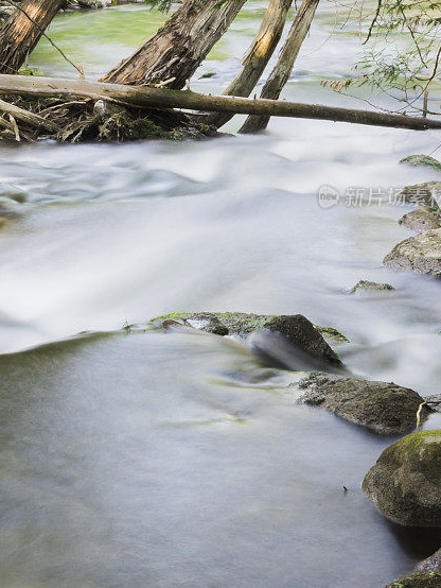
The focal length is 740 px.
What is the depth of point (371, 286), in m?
5.250
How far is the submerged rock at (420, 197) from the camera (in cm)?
730.5
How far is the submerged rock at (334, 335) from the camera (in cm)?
459.4
